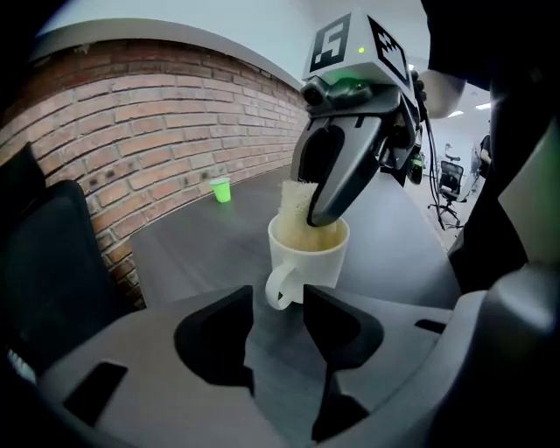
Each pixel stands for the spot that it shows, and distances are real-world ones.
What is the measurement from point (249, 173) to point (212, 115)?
389mm

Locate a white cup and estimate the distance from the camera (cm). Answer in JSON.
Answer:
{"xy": [305, 262], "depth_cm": 10.9}

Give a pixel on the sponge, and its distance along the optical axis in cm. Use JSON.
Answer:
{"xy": [297, 200], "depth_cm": 11.7}

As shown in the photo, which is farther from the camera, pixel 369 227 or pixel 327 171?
pixel 369 227

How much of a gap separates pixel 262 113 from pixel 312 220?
983 mm

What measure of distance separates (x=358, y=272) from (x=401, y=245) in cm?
13.2

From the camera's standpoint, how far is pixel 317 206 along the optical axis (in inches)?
4.20

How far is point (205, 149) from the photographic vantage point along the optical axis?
1.680 feet

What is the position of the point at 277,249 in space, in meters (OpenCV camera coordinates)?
(-0.003, 0.023, 0.117)

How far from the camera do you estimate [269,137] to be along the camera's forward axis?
0.860 meters

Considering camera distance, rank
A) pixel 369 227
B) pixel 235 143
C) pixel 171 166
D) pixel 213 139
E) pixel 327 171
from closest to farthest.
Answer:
pixel 327 171 → pixel 369 227 → pixel 171 166 → pixel 213 139 → pixel 235 143

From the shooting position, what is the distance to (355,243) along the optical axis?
0.766 feet

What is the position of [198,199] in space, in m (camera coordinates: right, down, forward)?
(-0.378, -0.109, 0.546)

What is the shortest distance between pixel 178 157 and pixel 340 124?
23.57 inches

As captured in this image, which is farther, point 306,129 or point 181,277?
point 181,277

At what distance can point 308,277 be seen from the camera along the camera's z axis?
0.117 m

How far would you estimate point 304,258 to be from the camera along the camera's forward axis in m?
0.106

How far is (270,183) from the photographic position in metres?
0.652

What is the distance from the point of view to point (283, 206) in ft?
0.419
